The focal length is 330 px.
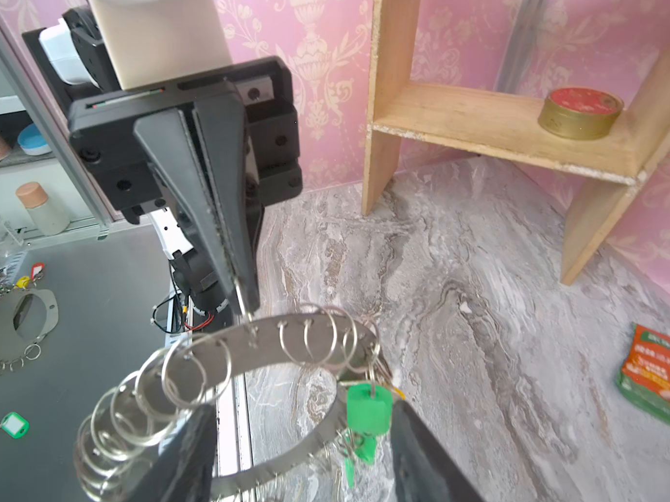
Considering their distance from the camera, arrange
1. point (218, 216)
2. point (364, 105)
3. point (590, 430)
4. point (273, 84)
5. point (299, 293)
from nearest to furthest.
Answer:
point (218, 216)
point (273, 84)
point (590, 430)
point (299, 293)
point (364, 105)

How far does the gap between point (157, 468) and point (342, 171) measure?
84.7cm

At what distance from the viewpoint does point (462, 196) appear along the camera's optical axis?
2.619 feet

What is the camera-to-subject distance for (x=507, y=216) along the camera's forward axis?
751 millimetres

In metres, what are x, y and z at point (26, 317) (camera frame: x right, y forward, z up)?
(-0.589, 0.568, -0.119)

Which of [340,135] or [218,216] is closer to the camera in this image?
[218,216]

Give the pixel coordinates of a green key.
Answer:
[369, 406]

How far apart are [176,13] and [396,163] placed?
0.766 metres

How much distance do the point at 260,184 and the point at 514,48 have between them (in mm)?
855

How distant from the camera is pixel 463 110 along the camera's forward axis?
61.2 cm

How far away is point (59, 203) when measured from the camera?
0.719 m

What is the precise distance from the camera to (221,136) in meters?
0.125

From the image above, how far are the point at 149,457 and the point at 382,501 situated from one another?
0.391 meters

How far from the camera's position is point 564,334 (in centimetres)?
57.2

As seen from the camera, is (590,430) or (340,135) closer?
(590,430)

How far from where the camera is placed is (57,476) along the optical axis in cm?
41.9

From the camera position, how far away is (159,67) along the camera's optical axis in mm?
135

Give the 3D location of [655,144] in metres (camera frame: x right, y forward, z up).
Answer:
(0.402, 0.456, 0.129)
